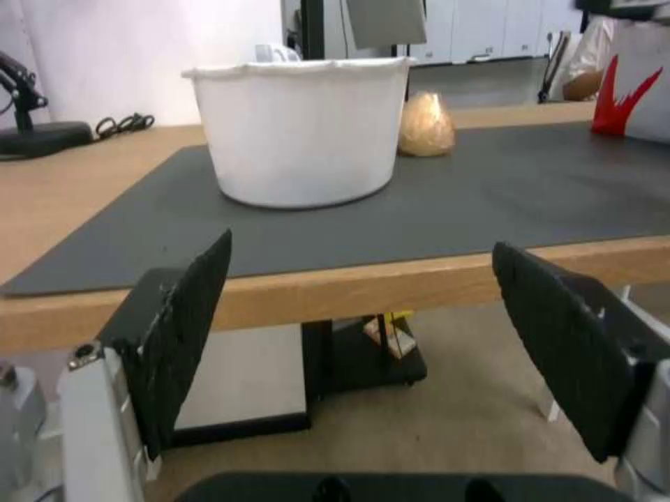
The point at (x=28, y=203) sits 37 cm from the camera.
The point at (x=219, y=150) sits 31 cm from the camera.
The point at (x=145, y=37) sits 75 cm from the camera.
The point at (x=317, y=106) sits 27 cm from the camera.
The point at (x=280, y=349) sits 104 cm from the camera.
